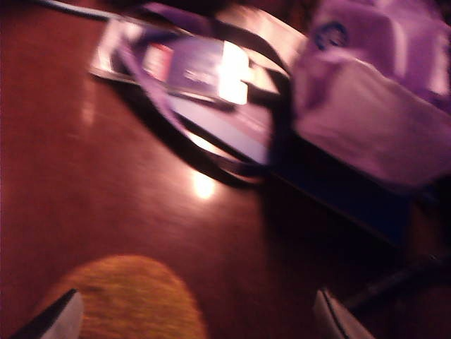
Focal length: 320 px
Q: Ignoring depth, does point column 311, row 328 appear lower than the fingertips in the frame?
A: yes
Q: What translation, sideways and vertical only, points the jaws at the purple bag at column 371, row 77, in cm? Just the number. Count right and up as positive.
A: (8.0, 3.5)
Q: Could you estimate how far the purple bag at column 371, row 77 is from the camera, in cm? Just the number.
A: 16.6
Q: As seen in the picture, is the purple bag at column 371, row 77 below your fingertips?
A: no
